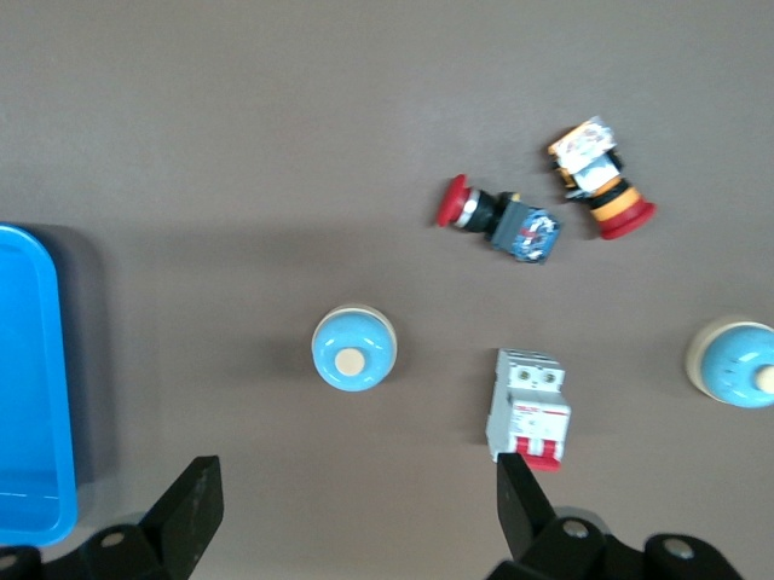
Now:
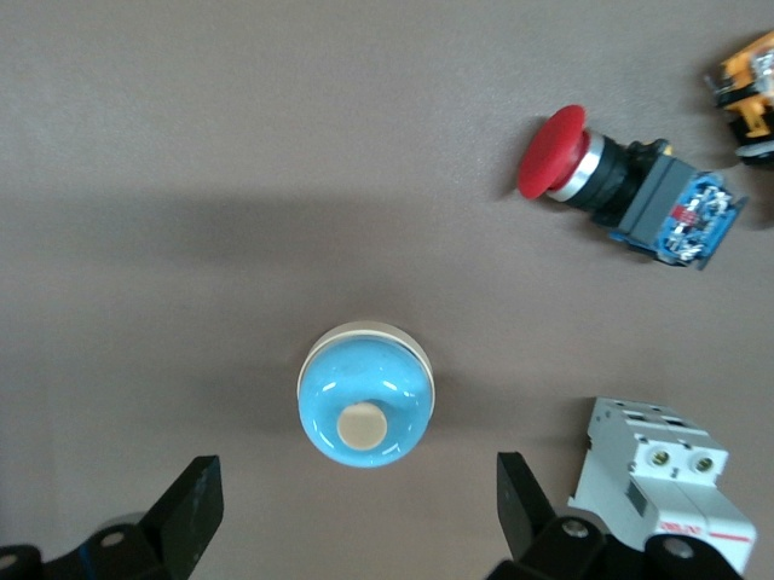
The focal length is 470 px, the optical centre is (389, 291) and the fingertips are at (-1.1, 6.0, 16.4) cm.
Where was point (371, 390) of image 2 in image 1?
[355, 342]
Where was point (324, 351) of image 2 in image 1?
[328, 320]
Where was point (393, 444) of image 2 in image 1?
[370, 374]
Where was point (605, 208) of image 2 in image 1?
[486, 231]
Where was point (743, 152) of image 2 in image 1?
[567, 195]
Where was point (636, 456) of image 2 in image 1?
[510, 375]
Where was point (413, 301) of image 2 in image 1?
[381, 290]
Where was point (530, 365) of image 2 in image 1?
[455, 328]
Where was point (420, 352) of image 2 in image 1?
[386, 321]
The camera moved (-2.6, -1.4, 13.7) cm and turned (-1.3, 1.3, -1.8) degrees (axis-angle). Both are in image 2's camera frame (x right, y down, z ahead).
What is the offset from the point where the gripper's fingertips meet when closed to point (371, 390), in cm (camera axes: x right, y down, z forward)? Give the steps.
In image 1: (355, 342)
Lens distortion: small
Without the rotation = (355, 342) rotated by (1.3, -1.3, 1.8) degrees = (343, 330)
Shift in y = 330 − 390 = -60 px
Pixels from centre = 330 − 291 = 39 px
Depth = (focal length × move down − pixels from centre × move ahead) / shift = (470 × (-1.4) − 39 × 13.7) / (-60) = (-658 − 534.3) / (-60) = -1192.3 / (-60) = 19.9 cm
Right of the camera = (x − centre x) × depth / focal length = (371 − 389) × 19.9 / 470 = -0.8 cm
Down from the camera = (y − centre y) × depth / focal length = (390 − 291) × 19.9 / 470 = 4.2 cm
Offset = (right, down, depth) − fingertips = (-0.8, 4.2, 19.9) − (-1.1, 6.0, 16.4) = (0.3, -1.8, 3.5) cm
Between the fingers? no
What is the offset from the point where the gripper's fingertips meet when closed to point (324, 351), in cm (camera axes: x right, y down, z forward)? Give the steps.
In image 1: (328, 320)
Lens distortion: small
Without the rotation = (328, 320) rotated by (1.3, -1.3, 1.8) degrees = (316, 307)
Shift in y = 307 − 351 = -44 px
Pixels from centre = 307 − 291 = 16 px
Depth = (focal length × move down − pixels from centre × move ahead) / shift = (470 × (-1.4) − 16 × 13.7) / (-44) = (-658 − 219.2) / (-44) = -877.2 / (-44) = 19.9 cm
Right of the camera = (x − centre x) × depth / focal length = (324 − 389) × 19.9 / 470 = -2.8 cm
Down from the camera = (y − centre y) × depth / focal length = (351 − 291) × 19.9 / 470 = 2.5 cm
Offset = (right, down, depth) − fingertips = (-2.8, 2.5, 19.9) − (-1.1, 6.0, 16.4) = (-1.7, -3.5, 3.5) cm
Between the fingers? no
